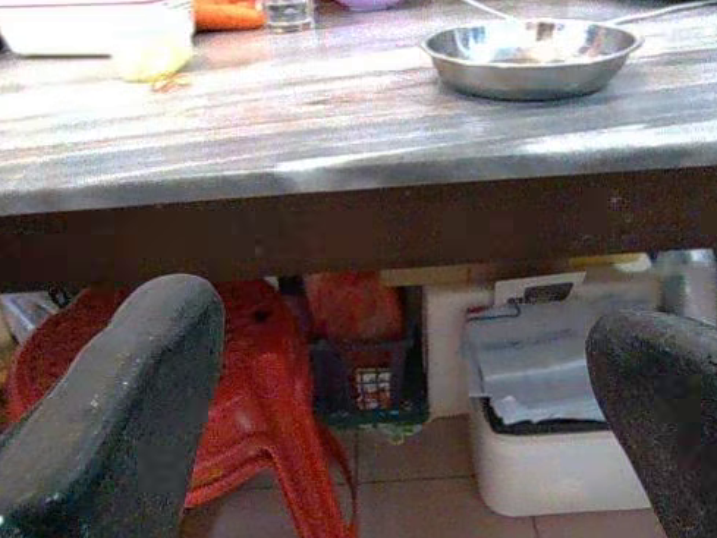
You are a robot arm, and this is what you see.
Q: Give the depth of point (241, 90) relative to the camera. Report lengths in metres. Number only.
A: 0.495
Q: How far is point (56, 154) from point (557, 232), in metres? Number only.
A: 0.329
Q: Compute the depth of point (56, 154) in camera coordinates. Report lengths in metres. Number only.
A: 0.397
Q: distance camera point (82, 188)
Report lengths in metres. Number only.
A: 0.349
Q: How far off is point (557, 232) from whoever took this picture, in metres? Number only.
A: 0.363
